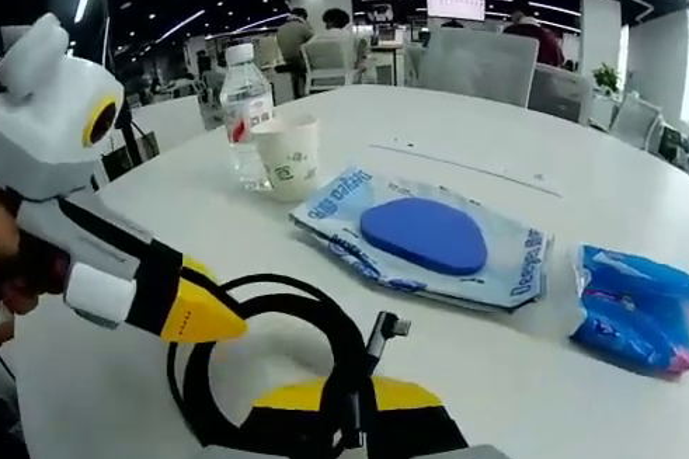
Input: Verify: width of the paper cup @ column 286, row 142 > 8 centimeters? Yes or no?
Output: No.
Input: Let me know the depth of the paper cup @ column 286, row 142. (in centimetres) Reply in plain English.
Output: The distance from the camera to the paper cup @ column 286, row 142 is 28.7 centimeters.
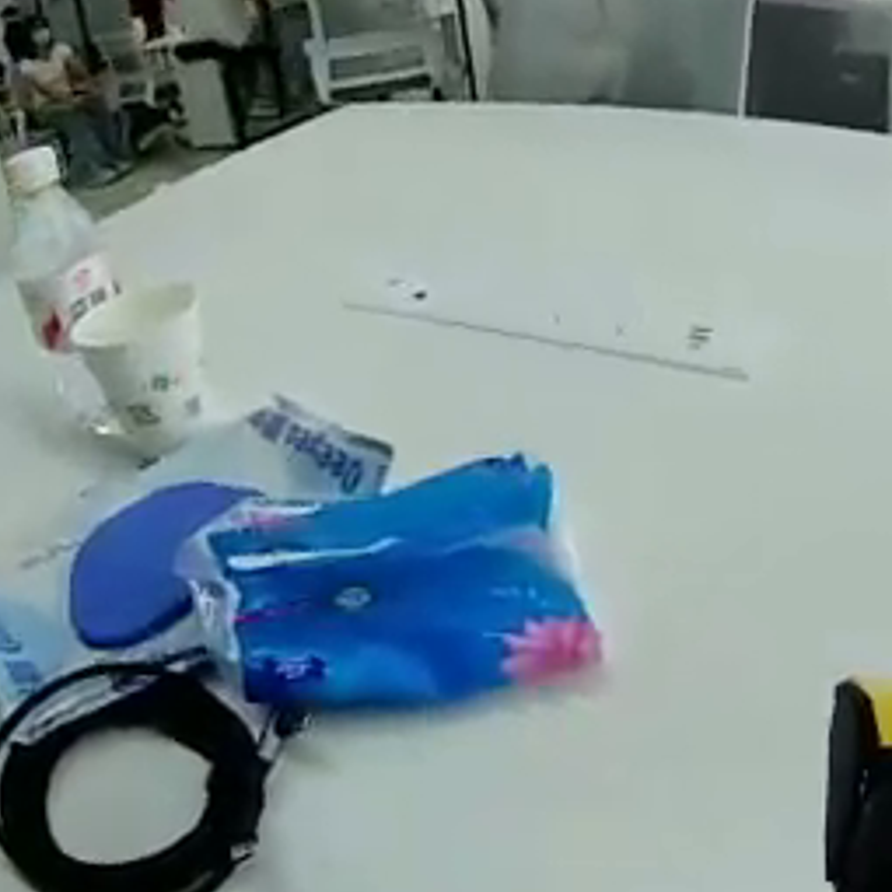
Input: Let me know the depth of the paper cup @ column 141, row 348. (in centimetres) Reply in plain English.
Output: The distance from the camera to the paper cup @ column 141, row 348 is 38.7 centimeters.
